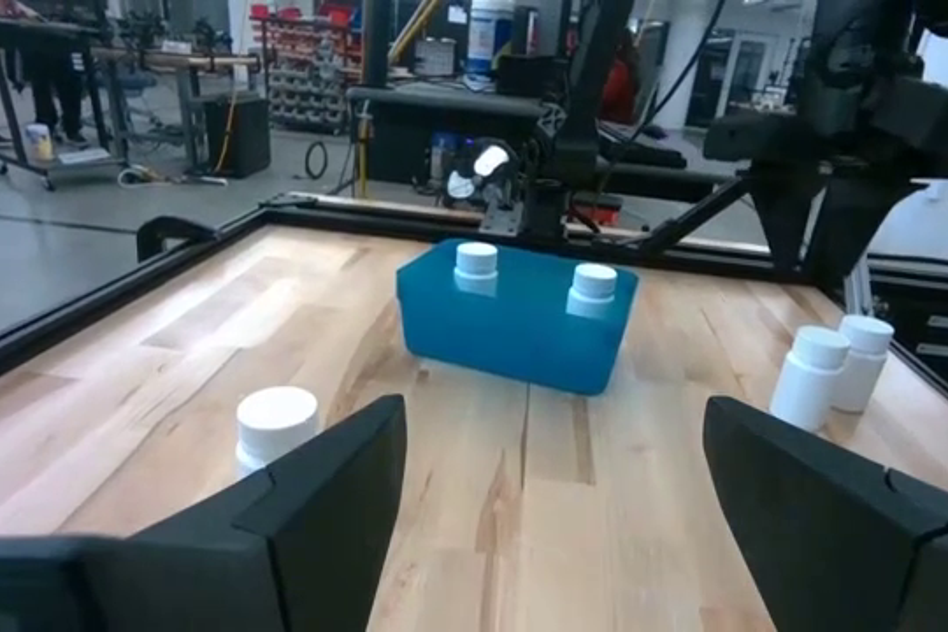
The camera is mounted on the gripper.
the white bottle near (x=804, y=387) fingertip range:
388 millimetres
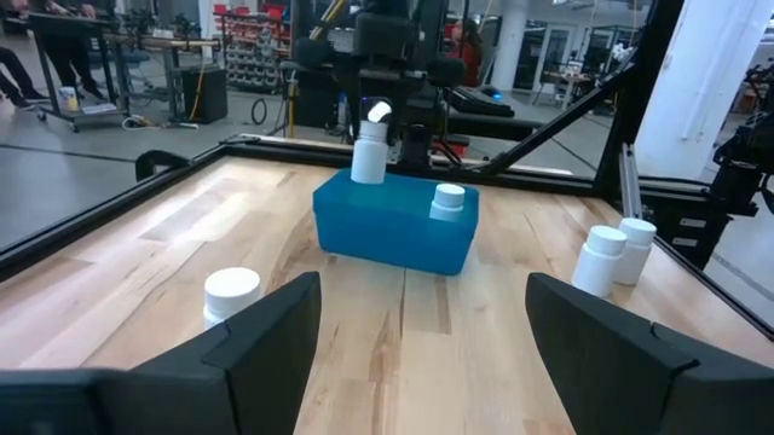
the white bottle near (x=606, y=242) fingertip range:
381 millimetres
